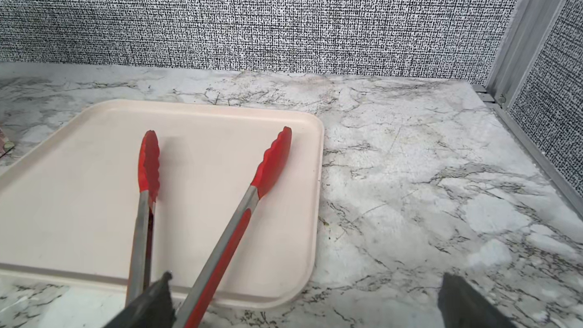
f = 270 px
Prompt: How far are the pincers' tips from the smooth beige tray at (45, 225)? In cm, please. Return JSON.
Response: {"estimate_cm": 27}

